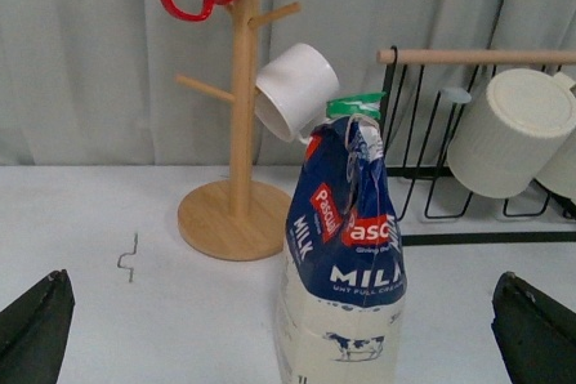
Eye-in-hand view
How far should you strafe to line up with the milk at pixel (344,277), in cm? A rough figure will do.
Roughly 6 centimeters to the right.
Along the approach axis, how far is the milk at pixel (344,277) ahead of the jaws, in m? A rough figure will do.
Approx. 0.14 meters.
